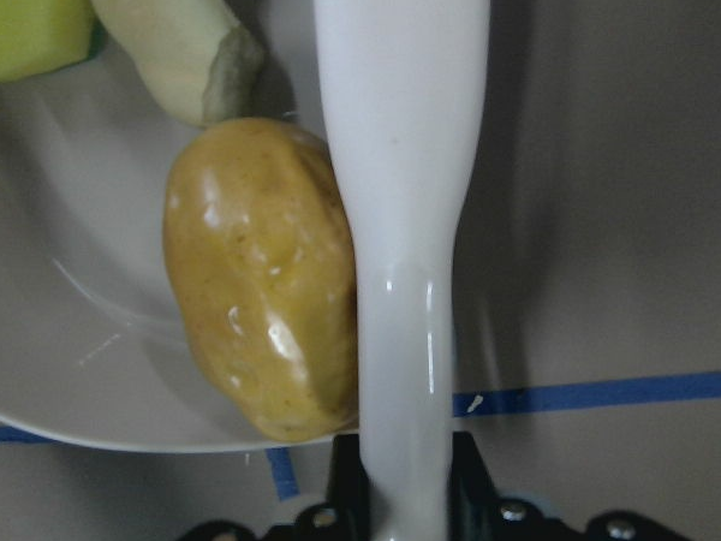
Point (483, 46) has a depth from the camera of 5 in.
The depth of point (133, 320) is 8 in.
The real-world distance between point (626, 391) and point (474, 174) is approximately 4 in.
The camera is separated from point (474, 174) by 7 in.
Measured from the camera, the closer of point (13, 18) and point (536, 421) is point (13, 18).
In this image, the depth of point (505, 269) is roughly 7 in.
